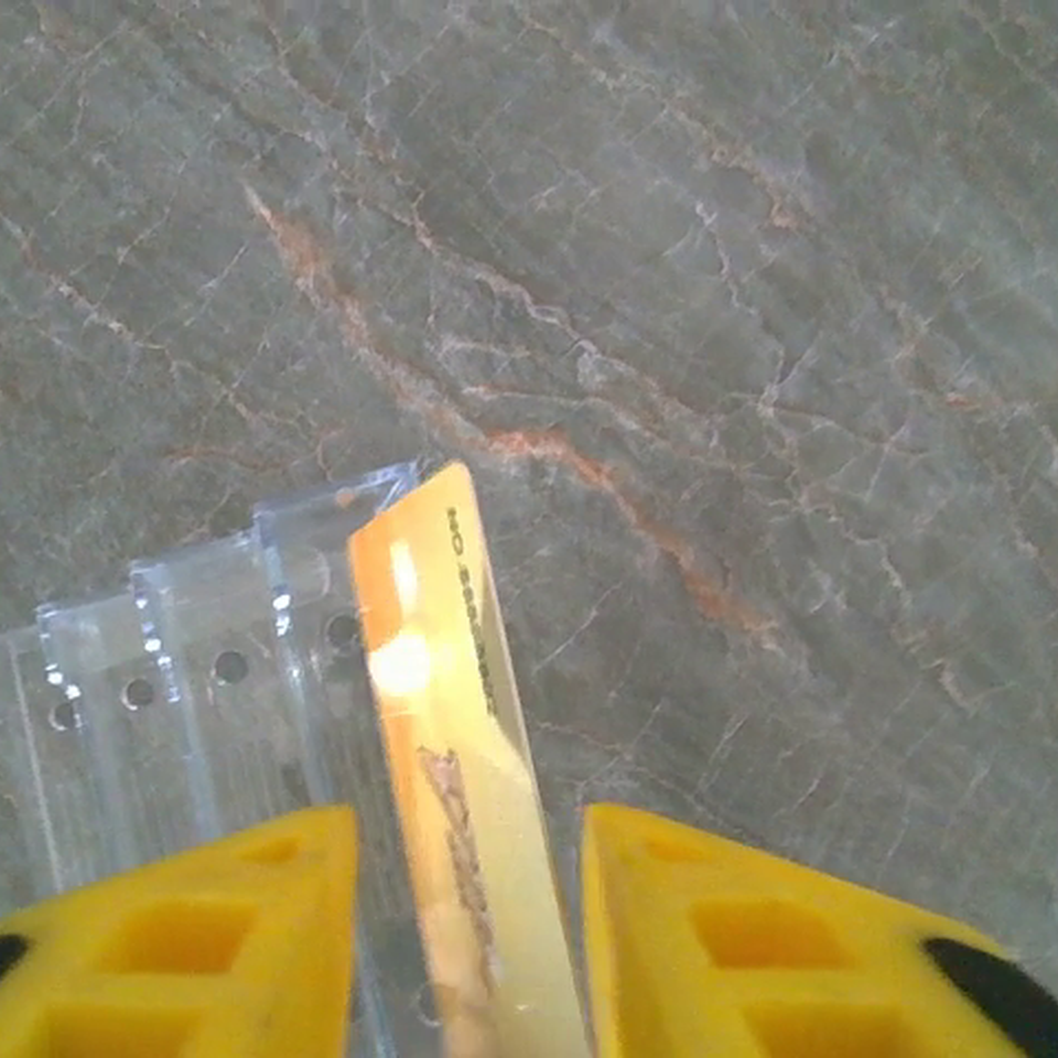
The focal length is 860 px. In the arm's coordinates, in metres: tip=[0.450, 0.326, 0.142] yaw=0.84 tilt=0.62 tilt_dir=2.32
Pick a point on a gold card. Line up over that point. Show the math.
Gold card: at (450, 730)
Going straight down, the gripper lands at: (462, 815)
Offset right in the picture ≈ -0.002 m
Offset up in the picture ≈ 0.011 m
Picture right, in the arm's axes = (cos(yaw), sin(yaw)) = (cos(0.84), sin(0.84)) = (0.667, 0.745)
Picture up, in the arm's axes = (-sin(yaw), cos(yaw)) = (-0.745, 0.667)
Move = offset right · picture right + offset up · picture up = -0.002 · (0.667, 0.745) + 0.011 · (-0.745, 0.667) = (-0.010, 0.006) m
New position = tip + move = (0.450, 0.326) + (-0.010, 0.006) = (0.440, 0.332) m
Length of the move = √((-0.010)² + 0.006²) = 0.012 m
Lined up before the move (within 0.02 m)? 0.012 < 0.02, so yes
